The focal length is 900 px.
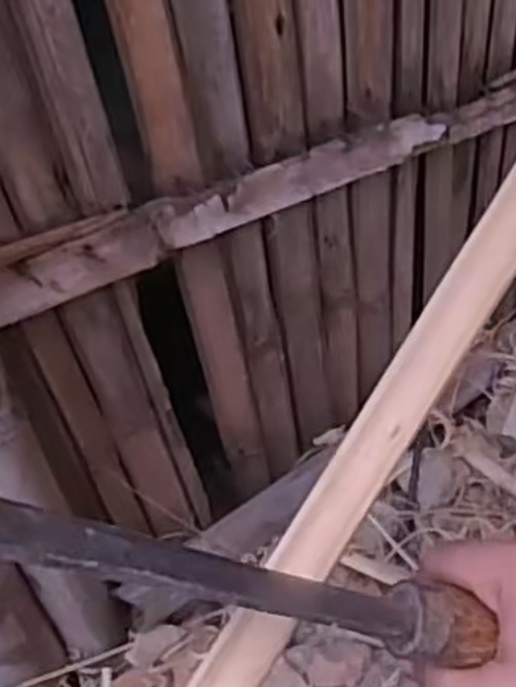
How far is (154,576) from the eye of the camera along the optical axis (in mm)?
283

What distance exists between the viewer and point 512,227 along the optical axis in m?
0.380

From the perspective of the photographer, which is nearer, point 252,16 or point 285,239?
point 252,16

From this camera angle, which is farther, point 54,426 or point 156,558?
point 54,426

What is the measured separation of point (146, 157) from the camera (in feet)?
1.915

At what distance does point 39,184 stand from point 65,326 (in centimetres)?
9.9

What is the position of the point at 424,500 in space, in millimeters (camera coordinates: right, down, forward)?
(153, 144, 810)

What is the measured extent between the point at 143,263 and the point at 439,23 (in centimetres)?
27.0

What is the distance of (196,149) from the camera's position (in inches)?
23.43

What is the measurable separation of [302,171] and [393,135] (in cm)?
8.0

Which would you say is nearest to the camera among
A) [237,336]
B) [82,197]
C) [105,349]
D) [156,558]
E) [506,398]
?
[156,558]

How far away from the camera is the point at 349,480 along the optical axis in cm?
34.6

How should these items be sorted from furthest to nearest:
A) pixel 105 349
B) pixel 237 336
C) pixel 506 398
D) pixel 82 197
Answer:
pixel 506 398 > pixel 237 336 > pixel 105 349 > pixel 82 197

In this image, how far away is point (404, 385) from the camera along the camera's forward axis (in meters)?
0.359

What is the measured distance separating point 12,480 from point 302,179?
0.909 ft

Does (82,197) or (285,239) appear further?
(285,239)

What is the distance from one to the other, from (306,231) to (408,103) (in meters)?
0.119

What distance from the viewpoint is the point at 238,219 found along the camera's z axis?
0.626 metres

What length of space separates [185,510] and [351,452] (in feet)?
1.398

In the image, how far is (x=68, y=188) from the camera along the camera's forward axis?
1.853ft

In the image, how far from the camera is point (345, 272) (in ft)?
2.442

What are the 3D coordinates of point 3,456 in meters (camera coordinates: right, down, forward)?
(-0.153, 0.071, 0.572)

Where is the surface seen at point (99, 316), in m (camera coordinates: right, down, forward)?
(-0.100, -0.015, 0.619)
